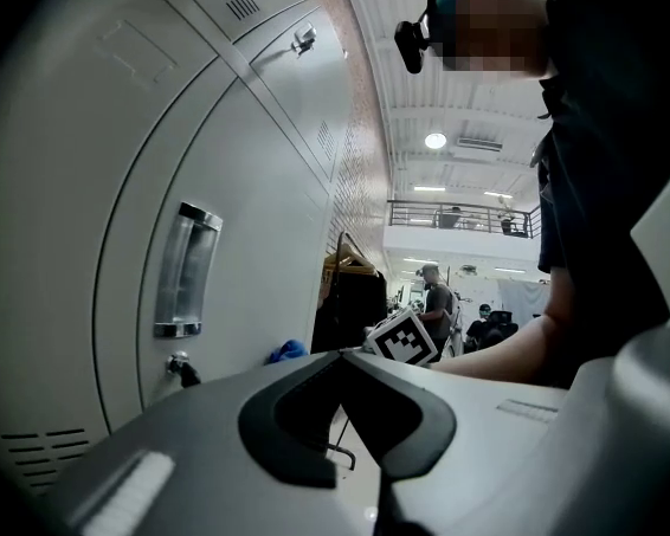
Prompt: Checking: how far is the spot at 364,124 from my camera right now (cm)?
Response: Approx. 215 centimetres.

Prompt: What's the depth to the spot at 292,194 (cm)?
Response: Approx. 25 centimetres.

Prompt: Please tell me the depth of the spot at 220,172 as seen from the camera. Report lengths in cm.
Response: Approx. 14 centimetres.

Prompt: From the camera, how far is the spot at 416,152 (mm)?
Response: Approx. 4319 millimetres.

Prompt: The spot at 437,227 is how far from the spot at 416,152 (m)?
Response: Approx. 2.32 metres.

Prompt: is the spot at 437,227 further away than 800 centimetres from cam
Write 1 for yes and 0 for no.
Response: 0

